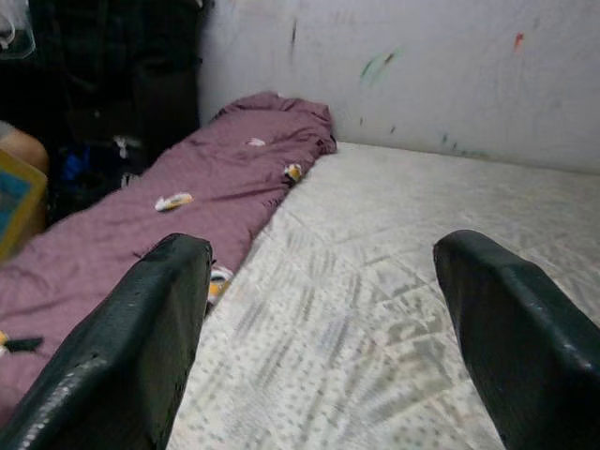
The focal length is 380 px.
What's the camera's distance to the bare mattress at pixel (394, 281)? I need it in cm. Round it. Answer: approx. 70 cm
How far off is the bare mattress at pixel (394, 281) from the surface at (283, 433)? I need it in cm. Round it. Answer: approx. 35 cm
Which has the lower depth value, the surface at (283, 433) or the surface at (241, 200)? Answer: the surface at (283, 433)
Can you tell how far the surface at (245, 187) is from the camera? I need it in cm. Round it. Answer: approx. 96 cm
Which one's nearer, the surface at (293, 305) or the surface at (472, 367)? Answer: the surface at (472, 367)
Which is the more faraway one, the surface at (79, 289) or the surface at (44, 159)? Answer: the surface at (44, 159)
